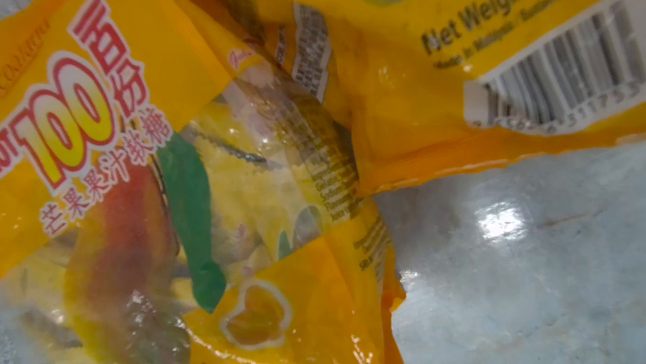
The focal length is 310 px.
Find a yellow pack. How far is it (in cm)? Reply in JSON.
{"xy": [147, 179], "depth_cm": 10.0}
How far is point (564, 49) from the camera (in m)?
0.069
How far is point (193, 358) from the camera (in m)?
0.107
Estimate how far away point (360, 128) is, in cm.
10.1
